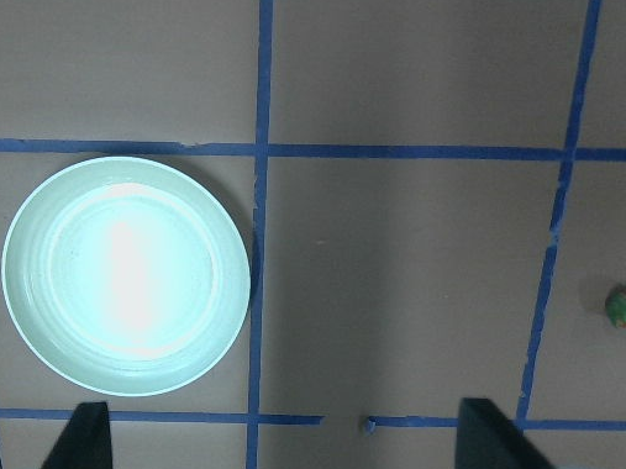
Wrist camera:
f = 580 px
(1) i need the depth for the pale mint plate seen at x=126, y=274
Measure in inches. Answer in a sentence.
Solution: From where the picture was taken, the pale mint plate seen at x=126, y=274 is about 18.7 in away.
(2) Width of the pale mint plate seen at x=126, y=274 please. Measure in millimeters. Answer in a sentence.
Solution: The width across the pale mint plate seen at x=126, y=274 works out to 196 mm.
